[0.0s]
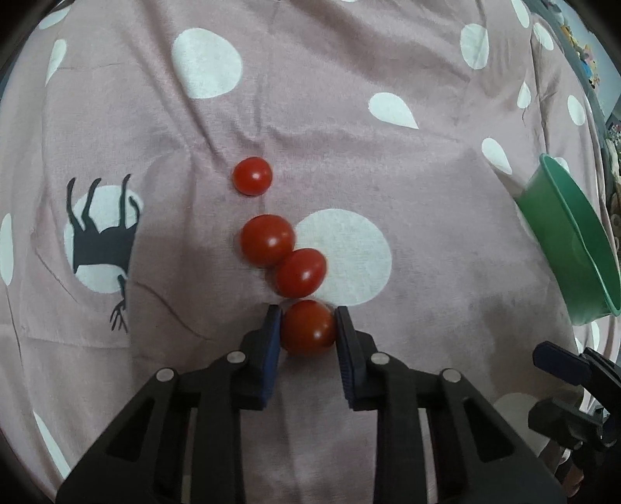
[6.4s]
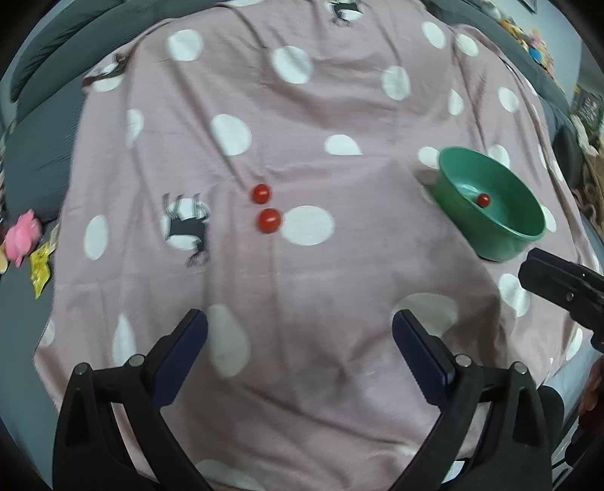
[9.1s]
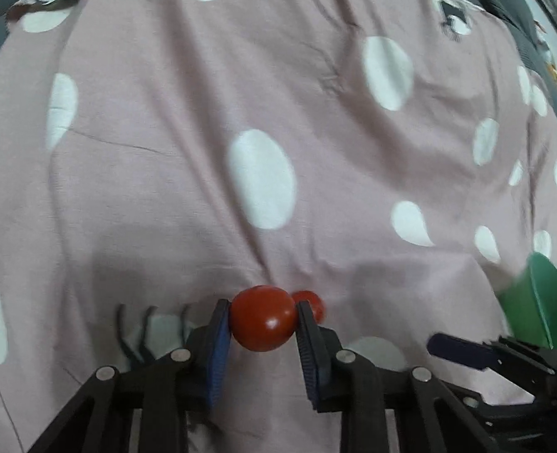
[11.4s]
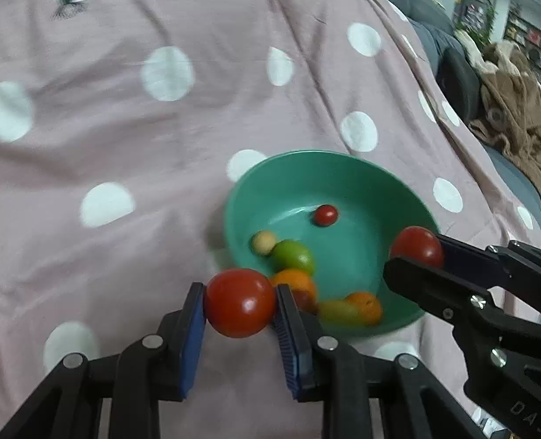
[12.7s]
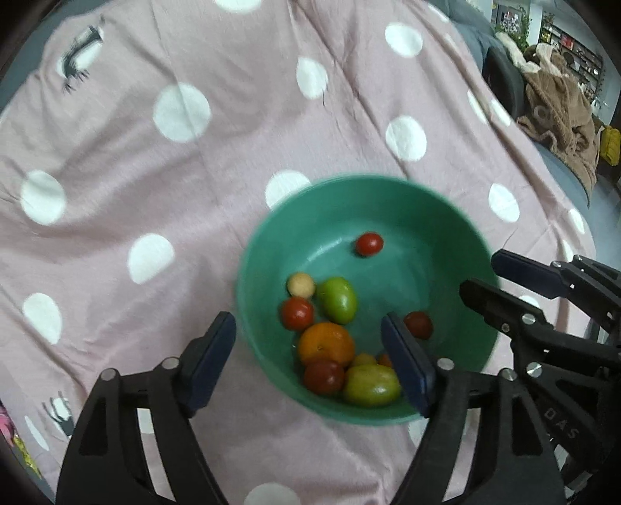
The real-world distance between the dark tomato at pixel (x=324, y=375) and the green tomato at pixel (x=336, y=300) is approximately 2.8 inches.
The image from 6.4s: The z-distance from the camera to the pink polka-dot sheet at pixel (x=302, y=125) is 14.3 inches.
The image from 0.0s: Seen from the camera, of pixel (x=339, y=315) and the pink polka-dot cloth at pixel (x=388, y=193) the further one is the pink polka-dot cloth at pixel (x=388, y=193).
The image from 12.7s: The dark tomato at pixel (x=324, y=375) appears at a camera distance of 5.8 inches.
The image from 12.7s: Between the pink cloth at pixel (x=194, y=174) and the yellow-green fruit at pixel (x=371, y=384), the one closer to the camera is the yellow-green fruit.
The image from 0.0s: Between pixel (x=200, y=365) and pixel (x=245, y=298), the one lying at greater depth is pixel (x=245, y=298).
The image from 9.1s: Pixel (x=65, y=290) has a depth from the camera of 4.5 inches.
